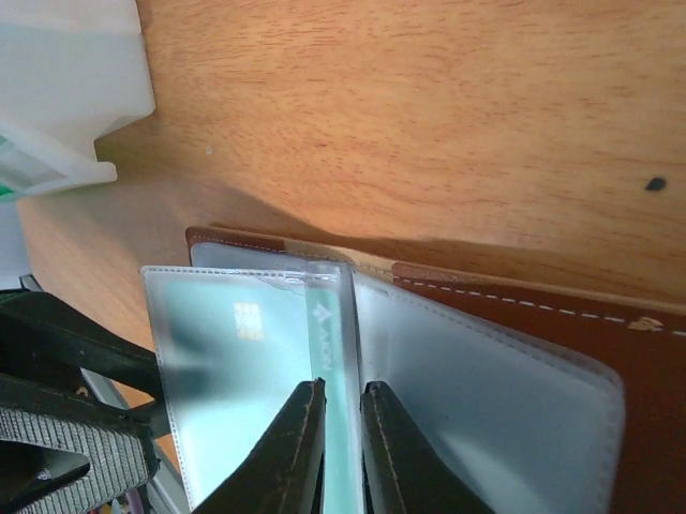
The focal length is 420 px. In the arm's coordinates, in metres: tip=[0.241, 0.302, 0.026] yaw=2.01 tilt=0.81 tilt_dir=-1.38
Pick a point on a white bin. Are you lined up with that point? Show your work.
White bin: pixel (75, 75)
Going straight down, the gripper lands at: (357, 394)
Offset right in the image ≈ -0.103 m
Offset up in the image ≈ 0.077 m
Image right, in the arm's axes = (cos(yaw), sin(yaw)) = (cos(2.01), sin(2.01)) = (-0.425, 0.905)
Image up, in the arm's axes = (-sin(yaw), cos(yaw)) = (-0.905, -0.425)
Move = offset right × image right + offset up × image up = -0.103 × (-0.425, 0.905) + 0.077 × (-0.905, -0.425) = (-0.026, -0.126) m
Target = tip + move = (0.241, 0.302) + (-0.026, -0.126) = (0.215, 0.176) m
Distance to move = √((-0.026)² + (-0.126)²) = 0.129 m
Lined up (within 0.02 m)? 0.129 ≥ 0.02, so no
